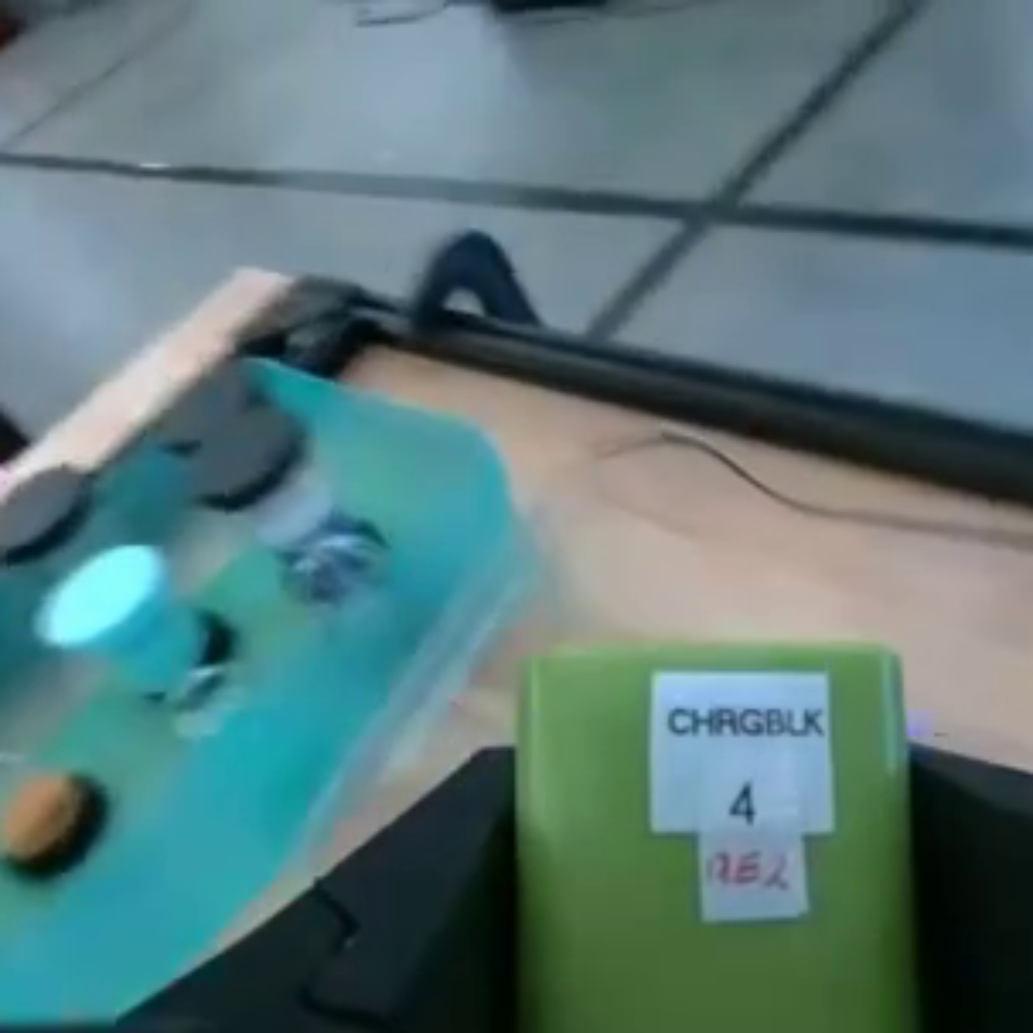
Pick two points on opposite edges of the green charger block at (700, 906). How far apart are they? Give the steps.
Physical size ≈ 3.1 cm
Opposite edges: (519, 906), (911, 906)
Size in pixels = 911 - 519 = 392 px
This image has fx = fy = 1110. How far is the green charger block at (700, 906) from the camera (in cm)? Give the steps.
Distance = focal length × physical size / size in pixels = 1110 × 3.1 / 392 = 8.8 cm
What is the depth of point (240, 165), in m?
3.416
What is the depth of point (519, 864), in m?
0.089
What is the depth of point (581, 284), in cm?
225.5
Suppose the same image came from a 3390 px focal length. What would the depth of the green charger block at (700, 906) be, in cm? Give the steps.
Distance = focal length × physical size / size in pixels = 3390 × 3.1 / 392 = 26.8 cm
